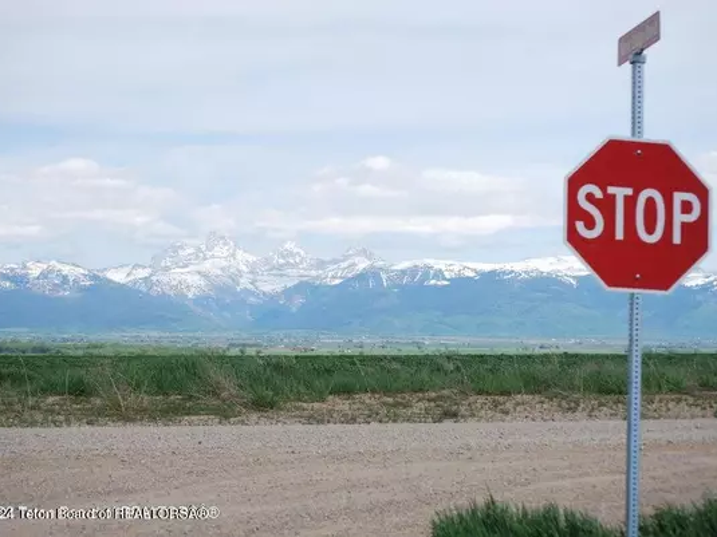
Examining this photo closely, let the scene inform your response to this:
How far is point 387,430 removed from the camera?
748 inches

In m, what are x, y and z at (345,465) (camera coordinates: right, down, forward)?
(-0.17, 2.55, 14.71)

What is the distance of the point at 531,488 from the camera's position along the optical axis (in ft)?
42.0

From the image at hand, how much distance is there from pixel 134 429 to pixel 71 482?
21.1ft

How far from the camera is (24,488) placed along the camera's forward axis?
1322 cm

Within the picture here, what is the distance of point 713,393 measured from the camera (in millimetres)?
30936

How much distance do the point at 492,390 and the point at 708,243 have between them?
925 inches

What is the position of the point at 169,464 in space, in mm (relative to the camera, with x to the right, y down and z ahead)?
(-2464, 2552, 14861)

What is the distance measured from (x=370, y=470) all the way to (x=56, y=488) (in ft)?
12.4

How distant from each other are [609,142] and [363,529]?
5809 millimetres

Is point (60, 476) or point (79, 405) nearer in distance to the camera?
point (60, 476)

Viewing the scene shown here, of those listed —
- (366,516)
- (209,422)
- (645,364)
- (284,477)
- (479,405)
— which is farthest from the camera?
(645,364)

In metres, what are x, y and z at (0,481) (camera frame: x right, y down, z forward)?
(-4.29, 2.55, 13.68)

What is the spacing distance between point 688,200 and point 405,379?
25.9 meters

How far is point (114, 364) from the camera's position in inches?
1460

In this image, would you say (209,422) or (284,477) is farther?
(209,422)

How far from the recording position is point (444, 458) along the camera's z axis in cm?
1518

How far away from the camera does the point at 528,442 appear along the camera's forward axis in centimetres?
1691

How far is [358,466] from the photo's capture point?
47.8 ft

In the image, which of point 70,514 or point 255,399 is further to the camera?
point 255,399

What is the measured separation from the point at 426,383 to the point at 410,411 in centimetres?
708

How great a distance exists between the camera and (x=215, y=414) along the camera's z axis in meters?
24.3

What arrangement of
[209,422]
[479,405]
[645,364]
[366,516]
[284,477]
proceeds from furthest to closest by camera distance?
[645,364], [479,405], [209,422], [284,477], [366,516]
